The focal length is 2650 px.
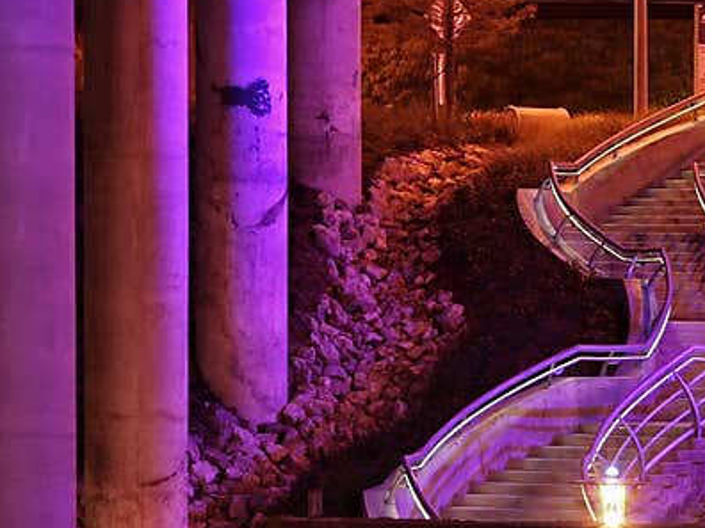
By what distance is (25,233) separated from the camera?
17.7m

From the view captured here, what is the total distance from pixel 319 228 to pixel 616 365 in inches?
162

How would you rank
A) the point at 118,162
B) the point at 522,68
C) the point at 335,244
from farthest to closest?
the point at 522,68, the point at 335,244, the point at 118,162

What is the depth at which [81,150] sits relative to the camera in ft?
93.1

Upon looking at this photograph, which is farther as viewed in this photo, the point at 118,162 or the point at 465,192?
the point at 465,192

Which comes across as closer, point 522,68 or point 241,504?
point 241,504

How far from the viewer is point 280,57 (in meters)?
27.4

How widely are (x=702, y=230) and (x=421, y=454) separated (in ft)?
29.4

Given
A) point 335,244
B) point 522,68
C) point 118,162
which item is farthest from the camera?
point 522,68

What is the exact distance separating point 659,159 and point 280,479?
1115cm

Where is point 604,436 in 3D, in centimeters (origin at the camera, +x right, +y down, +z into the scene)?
(228, 157, 2398)

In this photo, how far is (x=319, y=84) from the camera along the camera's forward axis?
99.2 feet

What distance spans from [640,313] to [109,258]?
7880mm

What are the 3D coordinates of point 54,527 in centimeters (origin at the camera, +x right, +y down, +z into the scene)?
(-197, 175, 1768)

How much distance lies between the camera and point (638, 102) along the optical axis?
4345cm

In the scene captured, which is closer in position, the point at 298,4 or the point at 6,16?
the point at 6,16

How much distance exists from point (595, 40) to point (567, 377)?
150 ft

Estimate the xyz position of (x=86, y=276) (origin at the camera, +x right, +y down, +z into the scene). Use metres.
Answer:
(-2.33, 0.11, 23.49)

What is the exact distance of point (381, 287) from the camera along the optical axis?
3001 cm

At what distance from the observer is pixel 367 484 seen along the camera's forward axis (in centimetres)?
2445

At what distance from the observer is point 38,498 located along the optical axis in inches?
694

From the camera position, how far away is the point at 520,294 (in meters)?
29.8

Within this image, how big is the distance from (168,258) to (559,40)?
161 ft
